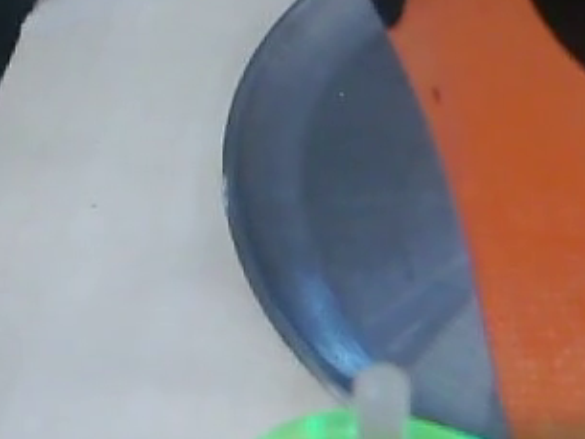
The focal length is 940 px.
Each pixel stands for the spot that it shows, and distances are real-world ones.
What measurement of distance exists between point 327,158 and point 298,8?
0.073 m

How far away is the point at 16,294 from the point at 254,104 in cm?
11.0

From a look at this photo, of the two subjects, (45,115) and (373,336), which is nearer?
(373,336)

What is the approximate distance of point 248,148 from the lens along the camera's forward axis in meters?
0.352

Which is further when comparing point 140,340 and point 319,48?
point 319,48

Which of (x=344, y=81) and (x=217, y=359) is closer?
(x=217, y=359)

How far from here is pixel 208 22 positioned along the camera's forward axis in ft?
1.362

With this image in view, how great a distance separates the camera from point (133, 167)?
0.370 meters

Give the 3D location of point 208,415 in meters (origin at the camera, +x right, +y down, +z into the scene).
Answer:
(-0.027, 0.063, 0.308)

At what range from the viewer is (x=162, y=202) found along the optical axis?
0.360 m

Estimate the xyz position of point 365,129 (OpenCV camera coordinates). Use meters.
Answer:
(0.028, -0.035, 0.364)

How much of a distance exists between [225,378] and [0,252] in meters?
0.097

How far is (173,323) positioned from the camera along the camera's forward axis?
12.96 inches

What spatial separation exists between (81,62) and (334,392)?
18.7 centimetres

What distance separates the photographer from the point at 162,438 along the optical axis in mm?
305

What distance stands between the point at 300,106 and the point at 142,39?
3.34 inches

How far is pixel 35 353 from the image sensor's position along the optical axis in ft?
1.068

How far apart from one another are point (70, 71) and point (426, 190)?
158mm

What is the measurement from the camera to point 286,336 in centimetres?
31.0

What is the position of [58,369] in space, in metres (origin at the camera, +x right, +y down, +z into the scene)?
(-0.077, 0.050, 0.322)

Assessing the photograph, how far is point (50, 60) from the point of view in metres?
0.404
